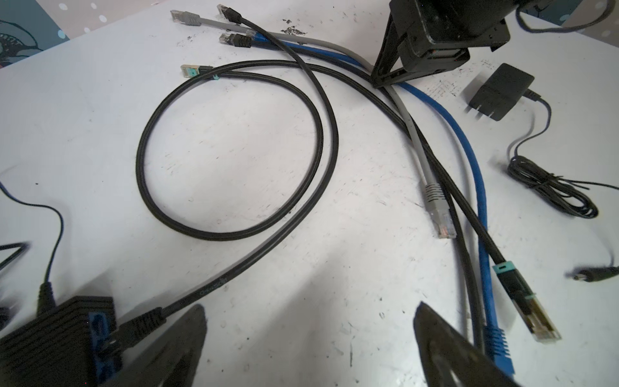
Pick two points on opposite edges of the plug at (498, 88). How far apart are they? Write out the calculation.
Actual size ≈ 3.4 cm
Edge pixels: (488, 79), (515, 103)
Apparent size = sqrt((515 - 488)^2 + (103 - 79)^2) = 36 px
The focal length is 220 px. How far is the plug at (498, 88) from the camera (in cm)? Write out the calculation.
Depth = focal length * actual size / apparent size = 220 * 3.4 / 36 = 20.8 cm
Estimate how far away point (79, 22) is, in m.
0.331
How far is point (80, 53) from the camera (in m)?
0.291
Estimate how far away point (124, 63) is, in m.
0.281
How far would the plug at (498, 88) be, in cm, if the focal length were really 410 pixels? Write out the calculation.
Depth = focal length * actual size / apparent size = 410 * 3.4 / 36 = 38.7 cm
